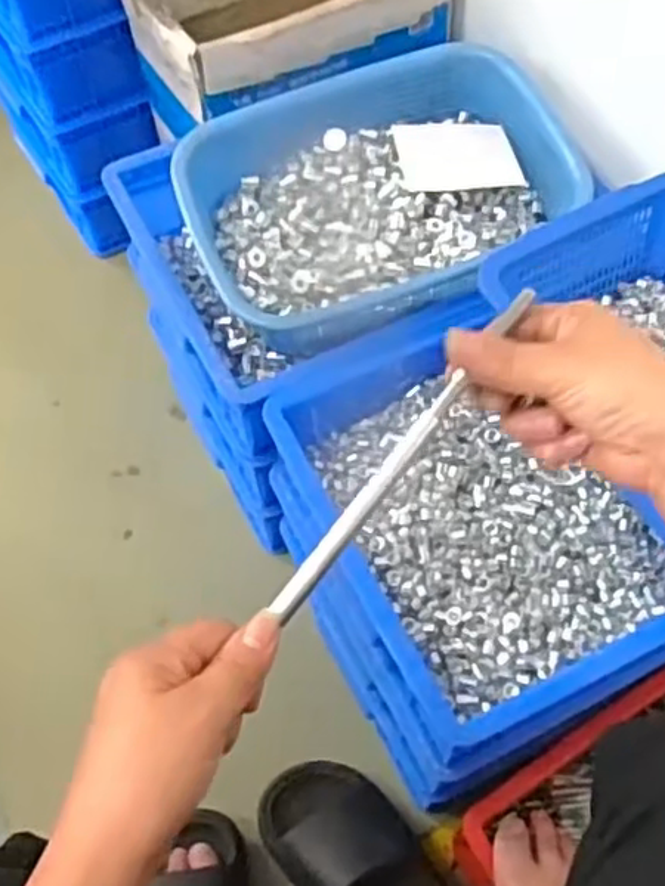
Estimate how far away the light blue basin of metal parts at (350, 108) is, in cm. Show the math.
Opposite edges: (202, 261), (559, 118)
Physical size ≈ 34.8 cm
Size in pixels = √((559 − 202)² + (261 − 118)²) = 385 px
Focal length ≈ 890 px
Distance = focal length × physical size / size in pixels = 890 × 34.8 / 385 = 80.4 cm
